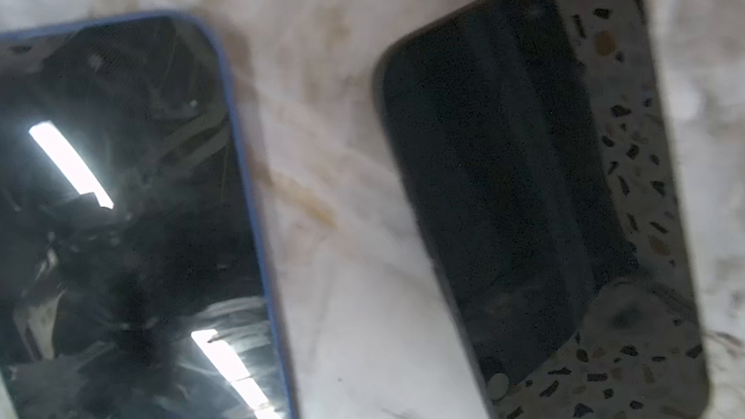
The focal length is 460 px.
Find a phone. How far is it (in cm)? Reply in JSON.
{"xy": [521, 106], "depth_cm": 11.7}
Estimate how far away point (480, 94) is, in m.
0.115
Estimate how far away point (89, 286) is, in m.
0.112
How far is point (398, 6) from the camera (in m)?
0.115
